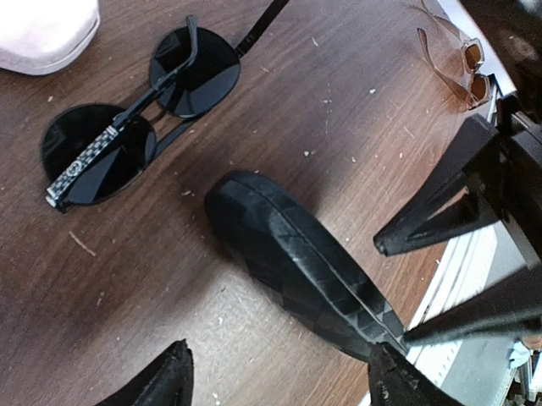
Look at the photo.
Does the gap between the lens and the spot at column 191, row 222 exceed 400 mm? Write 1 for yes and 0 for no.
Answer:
0
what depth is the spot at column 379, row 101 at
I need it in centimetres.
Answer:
Estimated at 23.7 cm.
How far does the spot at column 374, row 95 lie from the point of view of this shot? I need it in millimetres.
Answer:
Close to 235 mm.
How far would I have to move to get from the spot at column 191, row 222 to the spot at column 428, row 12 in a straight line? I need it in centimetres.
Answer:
About 46.7 cm, straight-line.
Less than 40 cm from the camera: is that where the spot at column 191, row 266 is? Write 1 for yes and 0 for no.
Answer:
1
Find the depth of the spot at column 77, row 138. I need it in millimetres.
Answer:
That's 118 mm.
